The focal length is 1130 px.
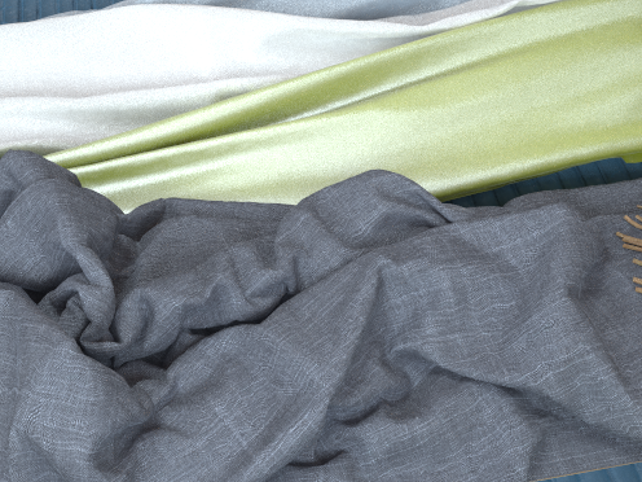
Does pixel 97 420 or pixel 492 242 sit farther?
pixel 492 242

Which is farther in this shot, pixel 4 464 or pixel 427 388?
pixel 427 388

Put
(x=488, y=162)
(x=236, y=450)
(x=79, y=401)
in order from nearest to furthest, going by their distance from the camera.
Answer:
(x=79, y=401) → (x=236, y=450) → (x=488, y=162)

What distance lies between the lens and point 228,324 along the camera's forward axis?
44.5 inches

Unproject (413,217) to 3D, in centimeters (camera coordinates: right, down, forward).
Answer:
(9, -3, 117)

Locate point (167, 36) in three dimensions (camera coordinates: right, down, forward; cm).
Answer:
(-20, -26, 145)

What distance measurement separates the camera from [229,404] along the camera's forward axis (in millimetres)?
1028

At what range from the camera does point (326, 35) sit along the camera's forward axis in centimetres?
142

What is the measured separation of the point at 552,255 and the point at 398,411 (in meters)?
0.21

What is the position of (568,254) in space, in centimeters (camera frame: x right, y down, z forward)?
(24, 1, 110)

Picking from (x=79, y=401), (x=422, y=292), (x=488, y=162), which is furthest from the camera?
(x=488, y=162)

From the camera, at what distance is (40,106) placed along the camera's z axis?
1392 millimetres

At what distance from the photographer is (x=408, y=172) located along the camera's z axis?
1270 millimetres

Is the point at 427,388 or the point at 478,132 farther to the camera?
the point at 478,132

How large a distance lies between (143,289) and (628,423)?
0.45 metres

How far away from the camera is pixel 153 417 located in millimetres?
1031

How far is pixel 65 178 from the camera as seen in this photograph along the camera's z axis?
3.72 feet

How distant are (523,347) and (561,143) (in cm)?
31

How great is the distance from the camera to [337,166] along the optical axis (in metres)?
1.29

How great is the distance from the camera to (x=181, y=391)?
105 centimetres

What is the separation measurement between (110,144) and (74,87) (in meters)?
0.17

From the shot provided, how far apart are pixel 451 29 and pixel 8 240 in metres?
0.63

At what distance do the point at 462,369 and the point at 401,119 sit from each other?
0.36 m
